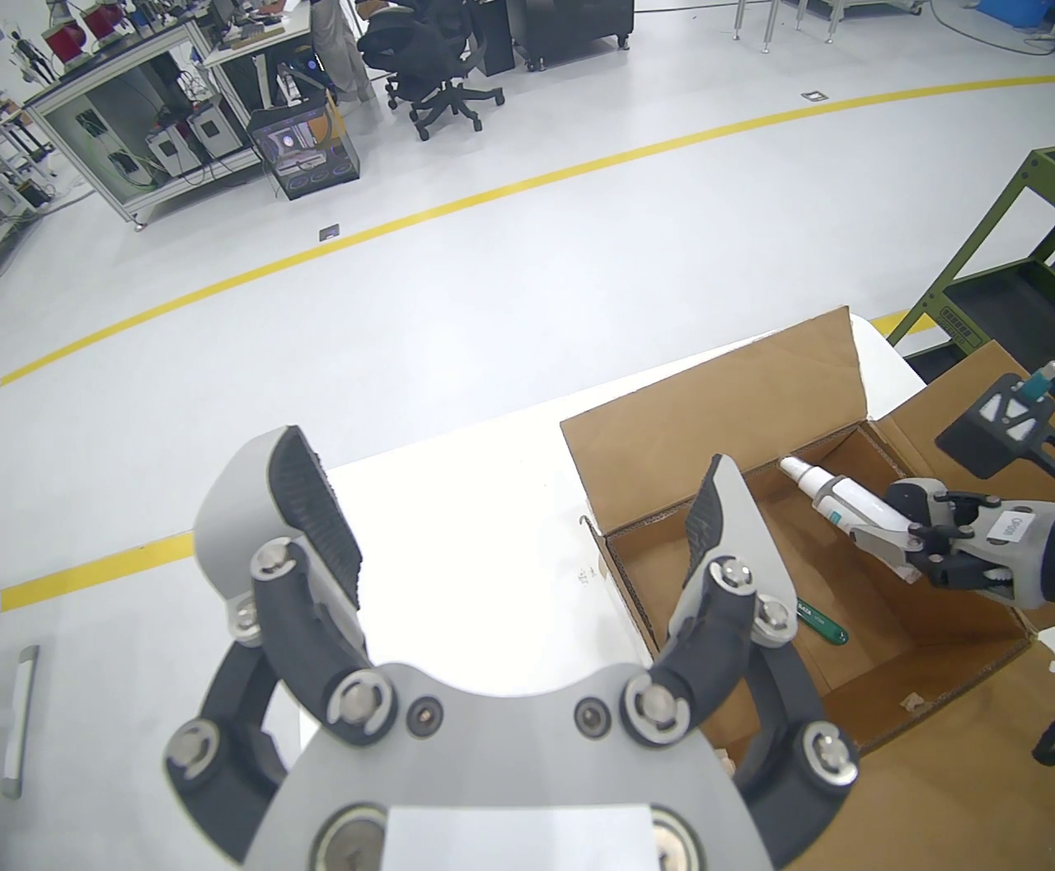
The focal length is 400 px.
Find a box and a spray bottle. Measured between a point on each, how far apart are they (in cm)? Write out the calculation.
Box: at (781, 394), depth ≈ 38.5 cm
Spray bottle: at (851, 506), depth ≈ 33.0 cm
Difference across the image ≈ 10.7 cm
Depth difference = 38.5 - 33.0 = 5.5 cm
Distance = √(difference across the image² + depth difference²) = √(10.7² + 5.5²) = 12.0 cm
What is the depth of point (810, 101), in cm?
214.6
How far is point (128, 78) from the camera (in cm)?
210.9
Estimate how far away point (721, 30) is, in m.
2.819
